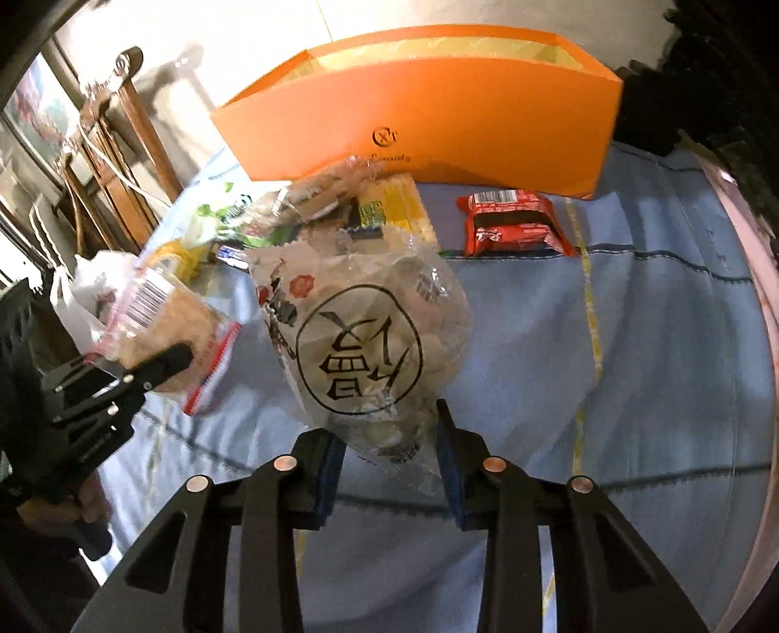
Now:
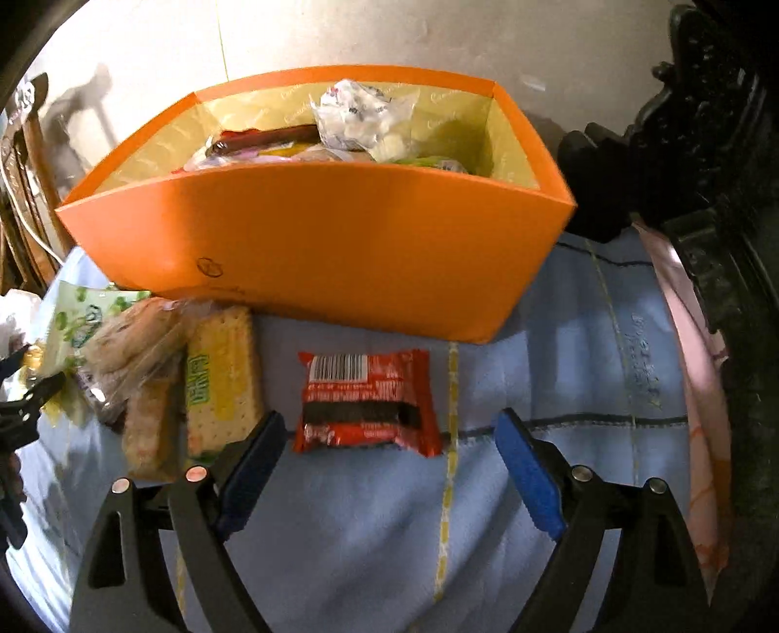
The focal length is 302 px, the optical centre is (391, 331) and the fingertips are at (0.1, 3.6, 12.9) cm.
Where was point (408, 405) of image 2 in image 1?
[549, 218]
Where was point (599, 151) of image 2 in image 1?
[642, 79]
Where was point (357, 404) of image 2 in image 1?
[514, 213]
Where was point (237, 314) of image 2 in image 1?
[401, 177]
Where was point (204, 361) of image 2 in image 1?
[377, 204]
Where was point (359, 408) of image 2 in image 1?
[516, 216]
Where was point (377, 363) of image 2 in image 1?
[522, 193]
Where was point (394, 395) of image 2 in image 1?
[539, 209]
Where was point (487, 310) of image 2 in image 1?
[583, 169]
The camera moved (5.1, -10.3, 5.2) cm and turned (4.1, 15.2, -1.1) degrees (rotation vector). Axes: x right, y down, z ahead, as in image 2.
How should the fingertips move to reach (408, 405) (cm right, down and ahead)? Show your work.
In image 1: (549, 218)
Lens distortion: too large to triangulate
Depth by eye ≈ 16.3 cm
Right of the camera = (x − centre x) × depth / focal length = (408 − 391) × 16.3 / 302 = 0.9 cm
Down from the camera = (y − centre y) × depth / focal length = (405 − 331) × 16.3 / 302 = 4.0 cm
Offset = (right, down, depth) − fingertips = (0.9, 4.0, 16.3) − (0.1, 3.6, 12.9) = (0.8, 0.4, 3.4) cm
Between the fingers? no
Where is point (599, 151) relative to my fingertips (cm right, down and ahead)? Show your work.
In image 1: (642, 79)
Lens distortion: too large to triangulate
Depth by eye ≈ 18.0 cm
Right of the camera ≈ 18.2 cm
Down from the camera ≈ -15.7 cm
Offset = (right, down, depth) − fingertips = (18.2, -15.7, 18.0) − (0.1, 3.6, 12.9) = (18.1, -19.3, 5.1) cm
Between the fingers? no
